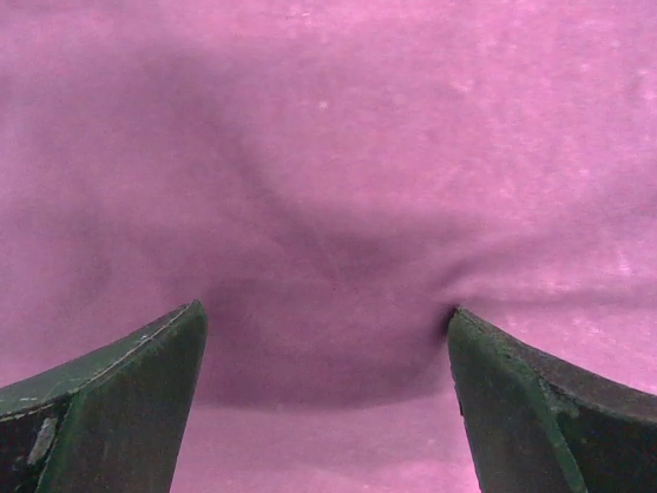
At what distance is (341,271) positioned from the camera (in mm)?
149

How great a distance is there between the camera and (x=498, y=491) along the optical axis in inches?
4.04

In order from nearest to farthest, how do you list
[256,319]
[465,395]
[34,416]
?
[34,416] → [465,395] → [256,319]

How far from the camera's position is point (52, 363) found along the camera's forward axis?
16.5 cm

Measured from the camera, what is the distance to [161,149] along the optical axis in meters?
0.14

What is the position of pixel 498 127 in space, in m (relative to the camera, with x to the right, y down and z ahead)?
(0.049, -0.034, 0.135)

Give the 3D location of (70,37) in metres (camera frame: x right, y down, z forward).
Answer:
(-0.077, -0.062, 0.138)

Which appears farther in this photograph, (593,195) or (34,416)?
(593,195)

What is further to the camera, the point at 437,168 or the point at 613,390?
the point at 437,168

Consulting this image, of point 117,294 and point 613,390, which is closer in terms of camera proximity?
point 613,390

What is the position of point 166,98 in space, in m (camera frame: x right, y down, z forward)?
(-0.049, -0.045, 0.141)

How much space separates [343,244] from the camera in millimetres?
147

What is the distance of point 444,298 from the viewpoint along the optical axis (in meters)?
0.15

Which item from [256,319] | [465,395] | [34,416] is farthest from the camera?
[256,319]

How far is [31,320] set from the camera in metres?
0.16

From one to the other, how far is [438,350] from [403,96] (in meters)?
0.08

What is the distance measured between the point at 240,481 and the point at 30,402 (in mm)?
120

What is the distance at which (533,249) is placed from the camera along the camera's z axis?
143 millimetres

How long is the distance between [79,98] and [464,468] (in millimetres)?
178

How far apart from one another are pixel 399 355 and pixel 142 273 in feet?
0.30

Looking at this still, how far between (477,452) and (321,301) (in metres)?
0.06

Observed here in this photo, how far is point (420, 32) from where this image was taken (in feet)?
0.43
